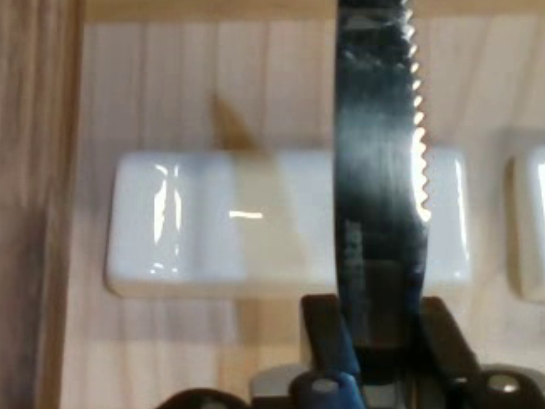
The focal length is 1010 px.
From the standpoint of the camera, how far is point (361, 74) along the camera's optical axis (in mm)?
166

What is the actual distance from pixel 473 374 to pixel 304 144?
7.05 inches

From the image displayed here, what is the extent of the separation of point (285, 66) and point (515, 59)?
7.1 cm

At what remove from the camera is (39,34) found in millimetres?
215

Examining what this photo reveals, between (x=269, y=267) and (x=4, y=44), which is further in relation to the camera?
(x=269, y=267)

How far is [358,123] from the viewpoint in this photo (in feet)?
0.547

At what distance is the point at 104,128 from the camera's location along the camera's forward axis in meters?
0.327

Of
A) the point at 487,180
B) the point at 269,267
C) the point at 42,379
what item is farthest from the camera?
the point at 487,180

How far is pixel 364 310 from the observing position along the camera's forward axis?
17.3 centimetres

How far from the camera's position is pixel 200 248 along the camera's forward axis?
11.58 inches

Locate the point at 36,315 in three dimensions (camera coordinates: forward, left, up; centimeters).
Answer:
(20.3, 4.8, -2.3)

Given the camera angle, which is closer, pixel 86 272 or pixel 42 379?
pixel 42 379

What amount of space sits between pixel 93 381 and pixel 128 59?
0.345 feet

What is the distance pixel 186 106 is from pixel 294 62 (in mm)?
37

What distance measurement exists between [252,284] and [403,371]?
123mm

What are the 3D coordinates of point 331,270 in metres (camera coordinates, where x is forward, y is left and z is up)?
(0.289, -0.016, -0.019)

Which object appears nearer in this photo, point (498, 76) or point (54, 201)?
point (54, 201)

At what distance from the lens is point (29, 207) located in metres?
0.207

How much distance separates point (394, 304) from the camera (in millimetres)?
173

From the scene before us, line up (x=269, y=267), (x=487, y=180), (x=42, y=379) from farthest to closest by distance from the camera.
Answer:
(x=487, y=180) > (x=269, y=267) > (x=42, y=379)

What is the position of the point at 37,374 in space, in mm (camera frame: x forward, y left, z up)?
(200, 47, -34)

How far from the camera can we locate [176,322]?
1.018 feet

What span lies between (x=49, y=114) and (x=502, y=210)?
154 millimetres
